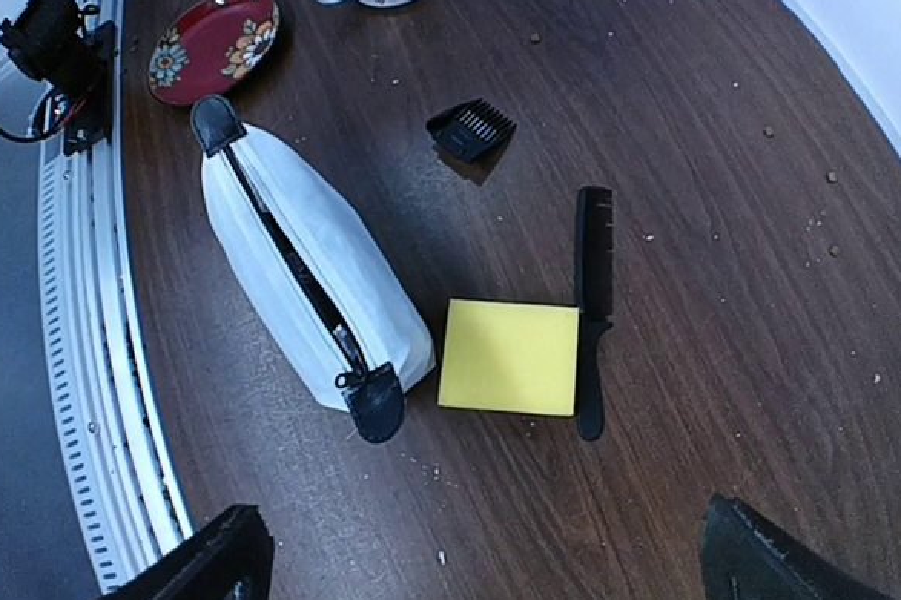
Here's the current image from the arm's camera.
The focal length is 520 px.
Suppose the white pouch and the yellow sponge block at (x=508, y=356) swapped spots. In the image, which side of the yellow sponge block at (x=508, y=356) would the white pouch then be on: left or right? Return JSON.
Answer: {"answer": "right"}
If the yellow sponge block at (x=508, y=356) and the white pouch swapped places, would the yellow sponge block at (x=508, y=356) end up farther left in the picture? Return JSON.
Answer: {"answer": "yes"}
